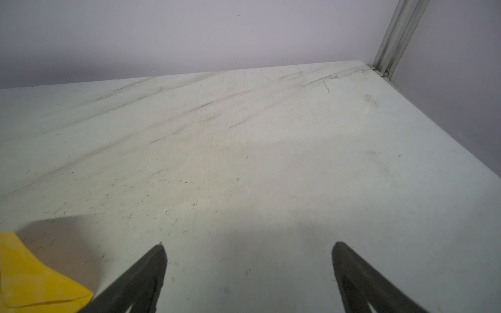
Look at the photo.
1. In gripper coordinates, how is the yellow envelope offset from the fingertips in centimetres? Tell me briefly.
Head 14.6 cm to the left, 5.3 cm down and 0.5 cm forward.
